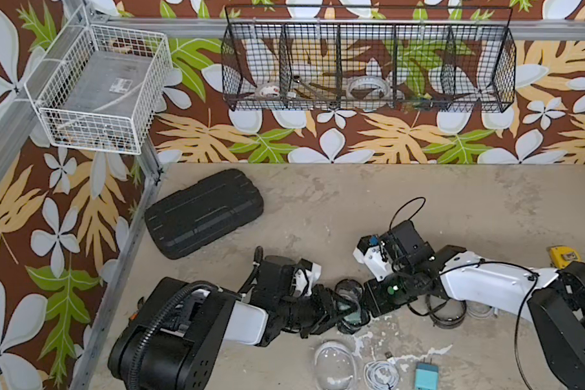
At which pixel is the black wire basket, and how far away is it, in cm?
(343, 59), 99.8 cm
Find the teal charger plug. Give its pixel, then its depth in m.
(427, 376), 0.873 m
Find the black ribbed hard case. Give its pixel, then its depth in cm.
(228, 198), 109.8 cm
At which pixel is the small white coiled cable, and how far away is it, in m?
(383, 376), 0.891 m
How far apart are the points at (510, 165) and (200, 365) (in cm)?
98.6
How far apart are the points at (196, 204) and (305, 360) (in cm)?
43.7
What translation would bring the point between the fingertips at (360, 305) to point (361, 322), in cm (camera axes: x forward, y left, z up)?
-0.9, -0.1, -3.3
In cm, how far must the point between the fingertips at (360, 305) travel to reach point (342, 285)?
5.5
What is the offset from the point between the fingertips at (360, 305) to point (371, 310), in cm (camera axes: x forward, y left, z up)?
-9.6, -1.9, 0.9
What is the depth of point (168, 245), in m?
1.018
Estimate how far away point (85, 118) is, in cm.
77.2
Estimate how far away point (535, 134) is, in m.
1.196
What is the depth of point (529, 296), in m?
0.550
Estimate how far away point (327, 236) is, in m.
1.104
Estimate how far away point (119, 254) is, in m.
1.116
